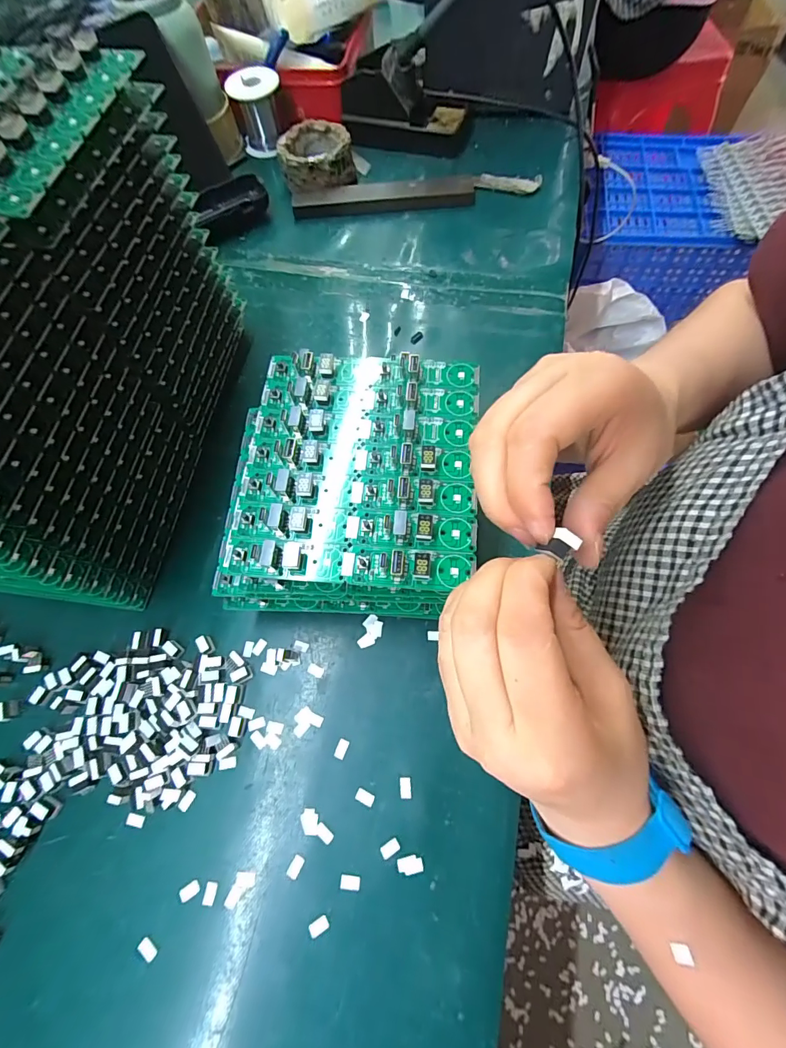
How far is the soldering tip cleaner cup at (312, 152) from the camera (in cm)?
50.6
